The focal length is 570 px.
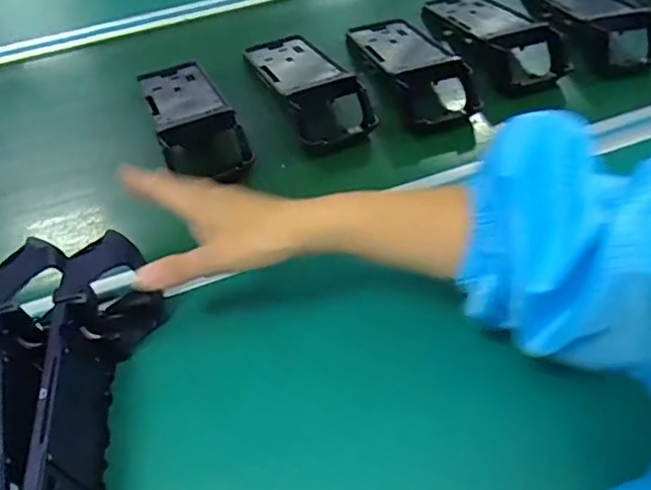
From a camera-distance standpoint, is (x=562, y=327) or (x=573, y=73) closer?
(x=562, y=327)

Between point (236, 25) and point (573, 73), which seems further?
point (236, 25)

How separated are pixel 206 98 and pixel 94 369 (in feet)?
1.027

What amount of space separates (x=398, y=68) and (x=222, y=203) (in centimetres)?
30.3

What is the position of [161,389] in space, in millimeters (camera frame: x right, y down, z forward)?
(-122, 107, 421)

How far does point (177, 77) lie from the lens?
2.144ft

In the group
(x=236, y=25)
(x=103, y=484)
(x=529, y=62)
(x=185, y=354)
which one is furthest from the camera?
(x=236, y=25)

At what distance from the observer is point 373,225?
36.1 cm

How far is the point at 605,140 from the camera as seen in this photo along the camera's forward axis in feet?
1.823

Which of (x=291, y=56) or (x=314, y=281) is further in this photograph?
(x=291, y=56)

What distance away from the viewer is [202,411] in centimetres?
42.1

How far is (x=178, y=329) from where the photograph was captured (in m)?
0.444

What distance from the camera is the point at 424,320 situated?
45.4 cm

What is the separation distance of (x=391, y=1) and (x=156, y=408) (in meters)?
0.638

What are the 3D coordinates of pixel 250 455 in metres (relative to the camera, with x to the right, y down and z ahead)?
(-0.055, 0.153, 0.413)

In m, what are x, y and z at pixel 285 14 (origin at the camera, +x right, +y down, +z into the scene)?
(-0.056, -0.325, 0.801)

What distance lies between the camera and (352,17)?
31.76 inches

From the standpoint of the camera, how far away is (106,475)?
14.87 inches

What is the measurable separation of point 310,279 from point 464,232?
155mm

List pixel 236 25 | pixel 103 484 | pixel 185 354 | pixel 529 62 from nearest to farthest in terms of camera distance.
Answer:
1. pixel 103 484
2. pixel 185 354
3. pixel 529 62
4. pixel 236 25

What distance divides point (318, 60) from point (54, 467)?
1.622ft

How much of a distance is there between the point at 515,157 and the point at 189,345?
0.905 feet

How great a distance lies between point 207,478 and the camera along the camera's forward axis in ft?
1.295
